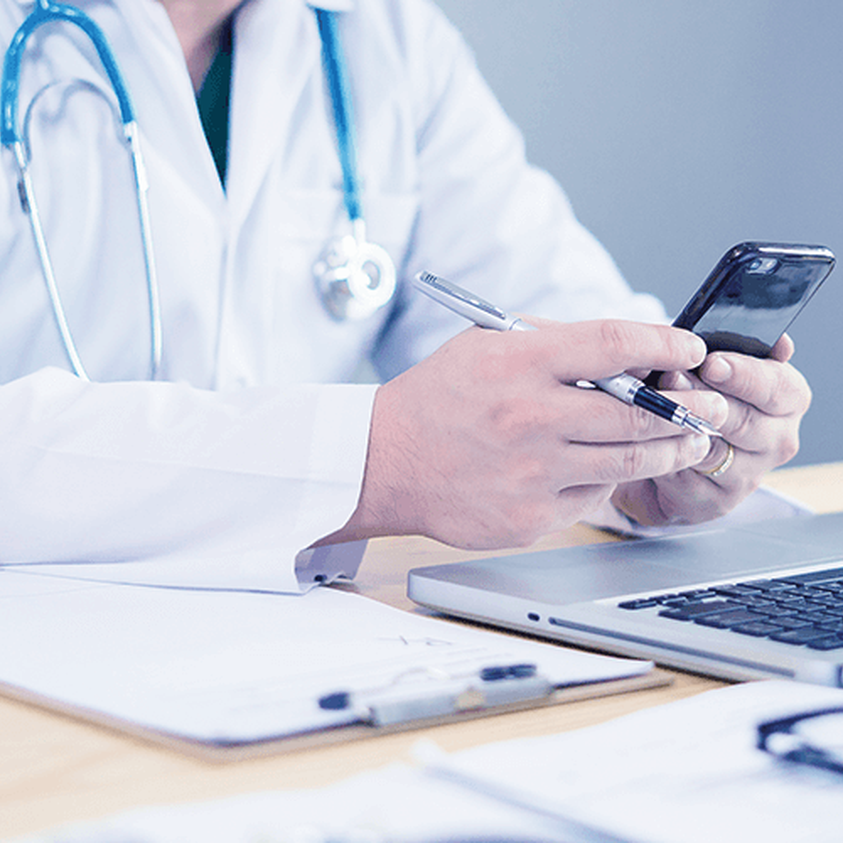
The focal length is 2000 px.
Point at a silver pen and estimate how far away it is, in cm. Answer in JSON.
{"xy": [510, 322], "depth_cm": 90.5}
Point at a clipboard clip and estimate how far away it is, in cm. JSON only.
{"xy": [440, 695], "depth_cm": 65.9}
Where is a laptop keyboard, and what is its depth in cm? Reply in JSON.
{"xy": [774, 606], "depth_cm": 77.5}
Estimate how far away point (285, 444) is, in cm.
85.8
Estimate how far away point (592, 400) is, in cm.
82.8
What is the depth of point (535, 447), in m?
0.837
